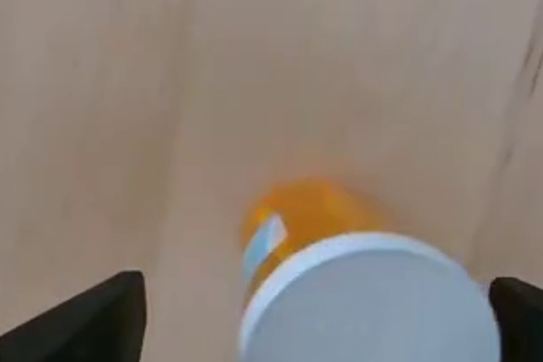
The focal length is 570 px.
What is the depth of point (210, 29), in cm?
14.2
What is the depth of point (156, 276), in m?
0.157
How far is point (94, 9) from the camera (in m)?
0.138
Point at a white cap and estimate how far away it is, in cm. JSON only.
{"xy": [369, 339], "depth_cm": 9.7}
